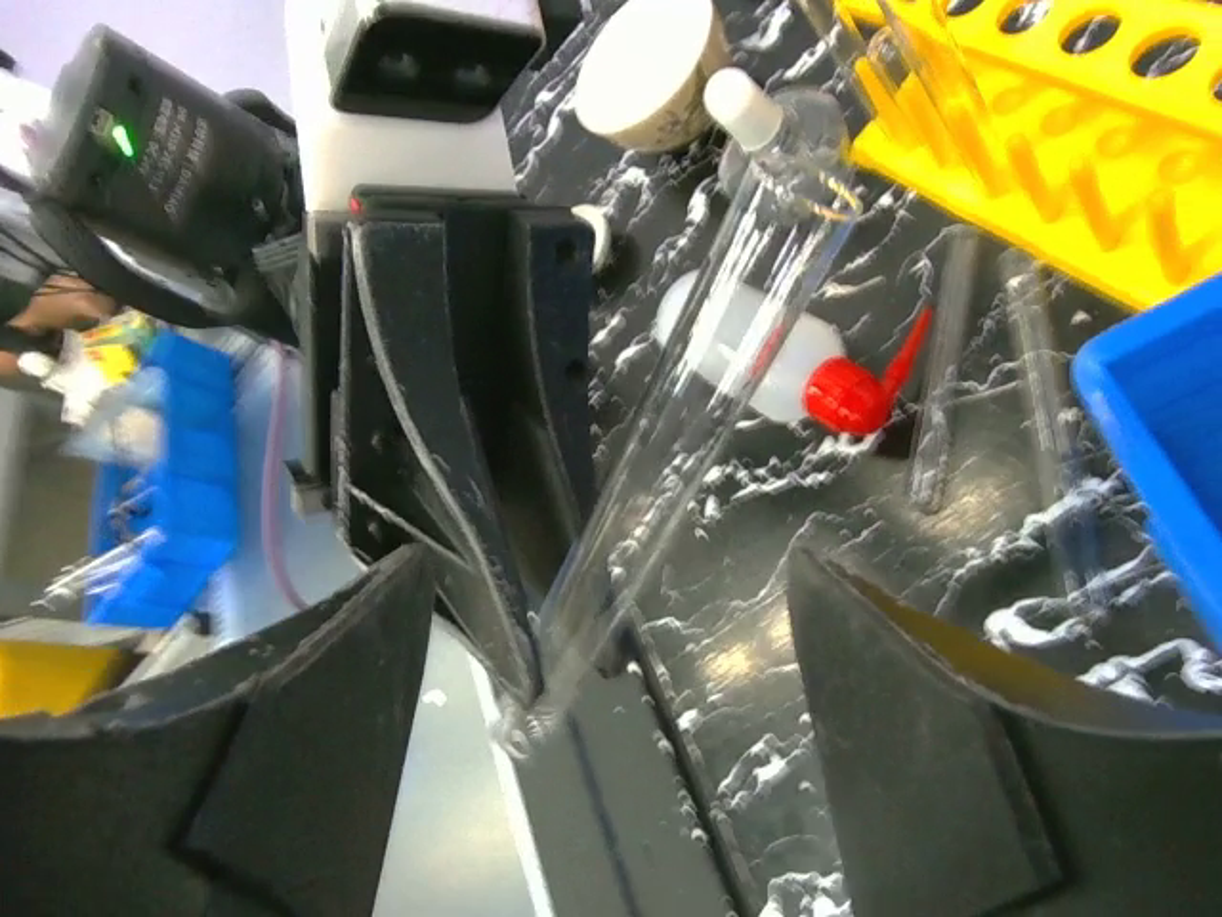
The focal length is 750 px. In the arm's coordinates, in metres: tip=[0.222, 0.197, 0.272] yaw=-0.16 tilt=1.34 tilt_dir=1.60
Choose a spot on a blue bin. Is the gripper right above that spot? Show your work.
Blue bin: pixel (1148, 377)
Where the gripper would land: (636, 572)
Gap right in the image ~ 0.096 m
Gap up in the image ~ 0.097 m
Image right, in the arm's axes = (cos(yaw), sin(yaw)) = (cos(-0.16), sin(-0.16)) = (0.987, -0.159)
Image up, in the arm's axes = (-sin(yaw), cos(yaw)) = (0.159, 0.987)
Move = gap right * image right + gap up * image up = 0.096 * (0.987, -0.159) + 0.097 * (0.159, 0.987) = (0.110, 0.080) m
Target = tip + move = (0.222, 0.197) + (0.110, 0.080) = (0.332, 0.277) m
Distance to move = sqrt(0.110**2 + 0.080**2) = 0.136 m
Lined up (within 0.02 m)? 0.136 >= 0.02, so no
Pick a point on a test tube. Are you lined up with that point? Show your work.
Test tube: pixel (927, 478)
Where the gripper would land: (636, 572)
Gap right in the image ~ -0.004 m
Gap up in the image ~ 0.099 m
Image right, in the arm's axes = (cos(yaw), sin(yaw)) = (cos(-0.16), sin(-0.16)) = (0.987, -0.159)
Image up, in the arm's axes = (-sin(yaw), cos(yaw)) = (0.159, 0.987)
Move = gap right * image right + gap up * image up = -0.004 * (0.987, -0.159) + 0.099 * (0.159, 0.987) = (0.012, 0.098) m
Target = tip + move = (0.222, 0.197) + (0.012, 0.098) = (0.234, 0.295) m
Distance to move = sqrt(0.012**2 + 0.098**2) = 0.099 m
Lined up (within 0.02 m)? 0.099 >= 0.02, so no
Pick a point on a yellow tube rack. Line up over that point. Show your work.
Yellow tube rack: pixel (1083, 161)
Where the gripper would land: (636, 572)
Gap right in the image ~ 0.097 m
Gap up in the image ~ 0.189 m
Image right, in the arm's axes = (cos(yaw), sin(yaw)) = (cos(-0.16), sin(-0.16)) = (0.987, -0.159)
Image up, in the arm's axes = (-sin(yaw), cos(yaw)) = (0.159, 0.987)
Move = gap right * image right + gap up * image up = 0.097 * (0.987, -0.159) + 0.189 * (0.159, 0.987) = (0.126, 0.171) m
Target = tip + move = (0.222, 0.197) + (0.126, 0.171) = (0.348, 0.368) m
Distance to move = sqrt(0.126**2 + 0.171**2) = 0.212 m
Lined up before moving (within 0.02 m)? 0.212 >= 0.02, so no
